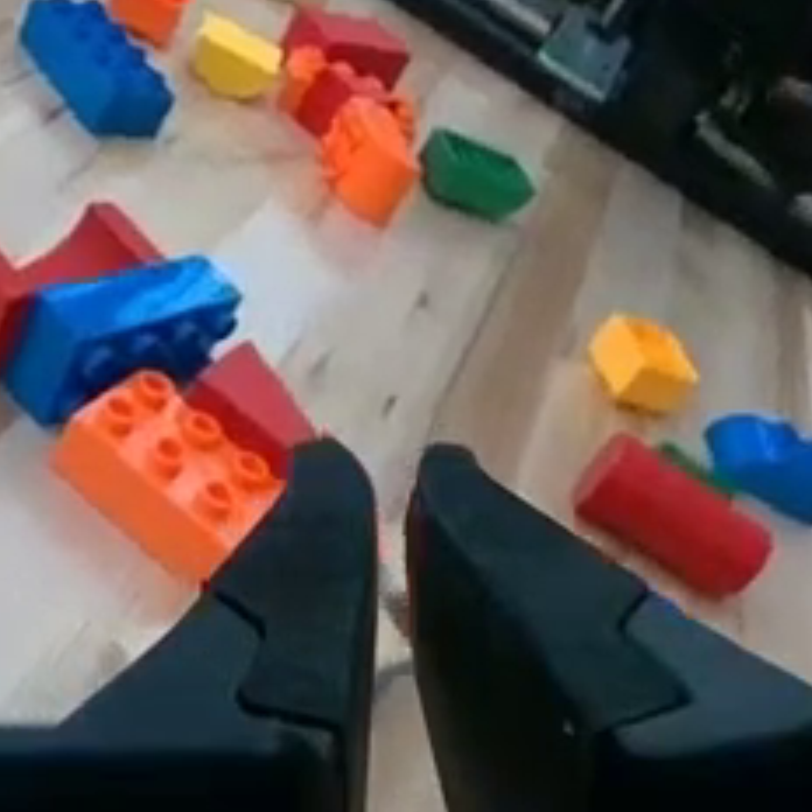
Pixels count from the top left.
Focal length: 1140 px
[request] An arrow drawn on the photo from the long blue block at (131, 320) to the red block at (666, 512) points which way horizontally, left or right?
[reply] right
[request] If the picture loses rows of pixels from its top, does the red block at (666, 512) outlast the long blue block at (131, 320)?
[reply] yes
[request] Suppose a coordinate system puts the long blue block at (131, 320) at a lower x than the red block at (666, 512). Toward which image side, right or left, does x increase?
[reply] right
